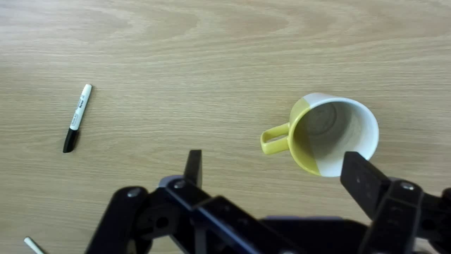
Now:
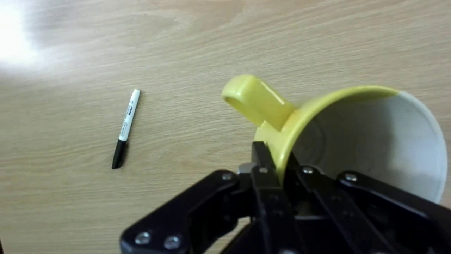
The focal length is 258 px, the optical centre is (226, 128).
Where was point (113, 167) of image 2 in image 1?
[64, 150]
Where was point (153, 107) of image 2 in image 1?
[104, 102]
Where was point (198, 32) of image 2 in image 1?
[151, 40]
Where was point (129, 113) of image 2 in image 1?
[80, 106]
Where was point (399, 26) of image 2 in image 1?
[336, 69]
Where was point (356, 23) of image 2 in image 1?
[300, 59]
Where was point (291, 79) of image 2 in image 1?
[234, 100]
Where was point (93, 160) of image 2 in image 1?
[46, 141]
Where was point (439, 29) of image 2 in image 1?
[370, 78]
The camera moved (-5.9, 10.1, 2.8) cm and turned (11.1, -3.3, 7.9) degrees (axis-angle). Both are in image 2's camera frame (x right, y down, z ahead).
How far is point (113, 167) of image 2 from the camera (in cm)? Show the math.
In image 1: (64, 150)
Lens distortion: small
With the camera's turn undone = (64, 150) rotated by (-11.1, 3.3, -7.9) degrees = (85, 222)
Disparity in y = 222 − 167 = 55 px
Pixels from centre = 222 − 128 = 94 px
Depth = (focal length × move down − pixels from centre × move ahead) ÷ disparity = (258 × 10.1 − 94 × 2.8) ÷ 55 = (2605.8 − 263.2) ÷ 55 = 2342.6 ÷ 55 = 42.6 cm
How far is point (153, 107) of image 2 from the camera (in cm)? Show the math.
In image 1: (104, 102)
Lens distortion: small
With the camera's turn undone = (104, 102) rotated by (-11.1, 3.3, -7.9) degrees = (122, 168)
Disparity in y = 168 − 107 = 61 px
Pixels from centre = 168 − 128 = 40 px
Depth = (focal length × move down − pixels from centre × move ahead) ÷ disparity = (258 × 10.1 − 40 × 2.8) ÷ 61 = (2605.8 − 112) ÷ 61 = 2493.8 ÷ 61 = 40.9 cm
